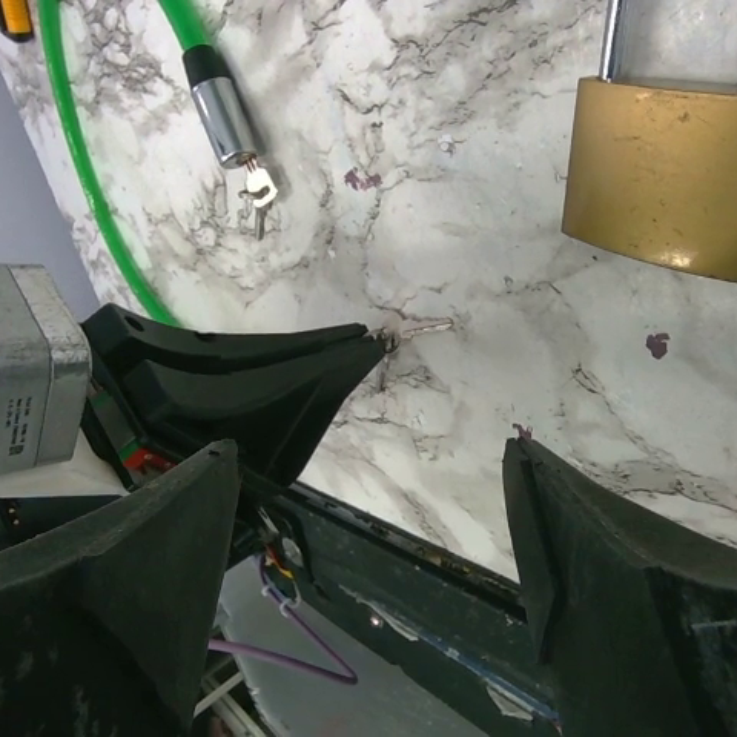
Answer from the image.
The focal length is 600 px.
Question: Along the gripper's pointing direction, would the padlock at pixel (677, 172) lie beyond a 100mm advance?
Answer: nope

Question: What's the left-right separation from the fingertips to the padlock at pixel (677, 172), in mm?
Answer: right 77mm

